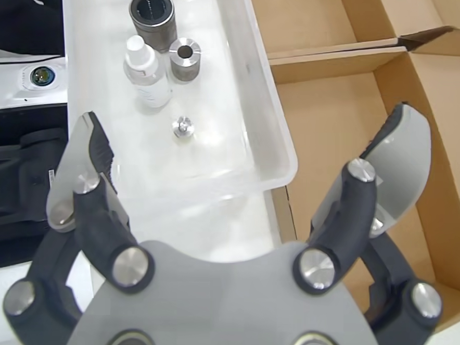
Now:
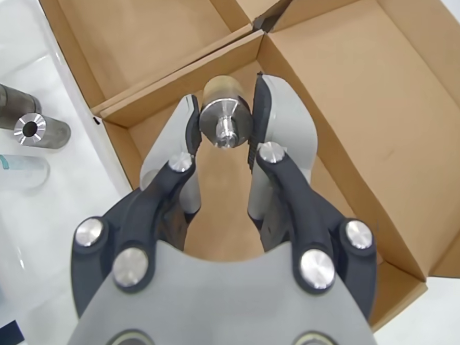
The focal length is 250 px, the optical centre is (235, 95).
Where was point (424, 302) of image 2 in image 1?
[454, 330]
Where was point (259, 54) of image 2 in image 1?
[381, 68]
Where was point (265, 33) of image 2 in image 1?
[406, 50]
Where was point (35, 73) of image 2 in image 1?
[180, 7]
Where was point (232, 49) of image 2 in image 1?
[377, 53]
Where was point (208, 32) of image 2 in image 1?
[336, 32]
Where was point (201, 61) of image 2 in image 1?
[352, 52]
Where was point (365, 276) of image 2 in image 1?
on the gripper
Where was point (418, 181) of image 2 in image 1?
out of view
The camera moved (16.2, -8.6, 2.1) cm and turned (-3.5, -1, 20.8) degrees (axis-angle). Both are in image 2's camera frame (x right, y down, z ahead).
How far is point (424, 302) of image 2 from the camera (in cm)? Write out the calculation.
In image 1: (454, 330)
Lens distortion: too large to triangulate
Depth ≈ 28.8 cm
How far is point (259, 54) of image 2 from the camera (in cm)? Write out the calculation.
In image 1: (381, 68)
Lens distortion: small
Corrected for the turn = (381, 68) rotated by (3.5, 1, -20.8) degrees = (367, 0)
Shift in x = 367 - 259 = 108 px
Pixels from centre = 367 - 235 = 132 px
Depth = (focal length × move right - pixels from centre × move ahead) / shift = (250 × 16.2 - 132 × 2.1) / 108 = (4050 - 277.2) / 108 = 3772.8 / 108 = 34.9 cm
